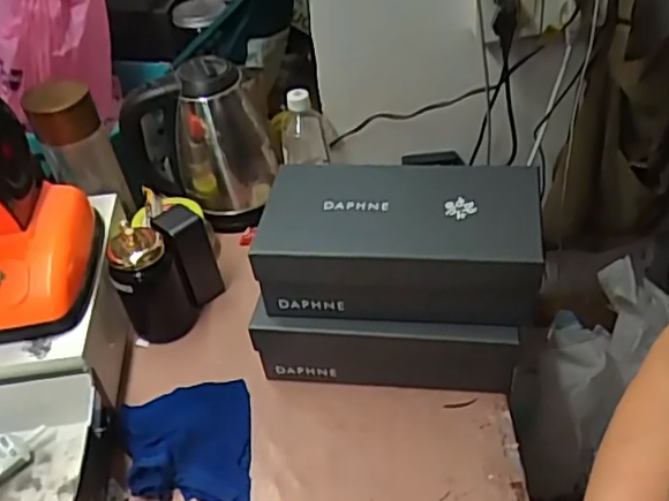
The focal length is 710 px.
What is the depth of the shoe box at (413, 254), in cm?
79.1
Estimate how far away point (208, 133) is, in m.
0.95
